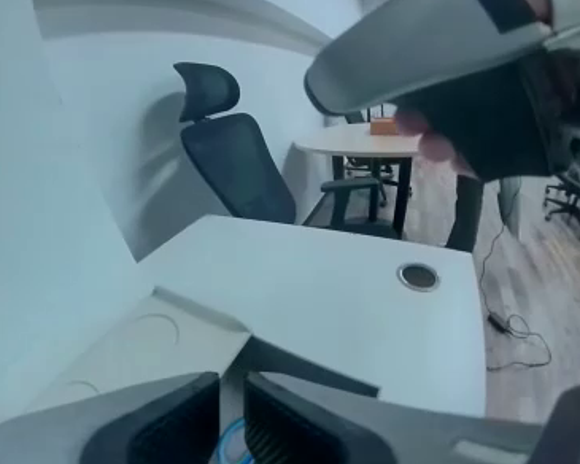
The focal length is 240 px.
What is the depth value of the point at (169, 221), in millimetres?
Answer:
around 770 mm
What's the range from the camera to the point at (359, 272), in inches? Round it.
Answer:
around 15 in
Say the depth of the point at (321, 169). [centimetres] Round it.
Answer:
around 225 cm
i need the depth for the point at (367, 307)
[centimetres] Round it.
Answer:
around 31 cm
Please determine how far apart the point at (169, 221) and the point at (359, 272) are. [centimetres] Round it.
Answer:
around 67 cm
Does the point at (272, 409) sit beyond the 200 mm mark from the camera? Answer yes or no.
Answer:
no
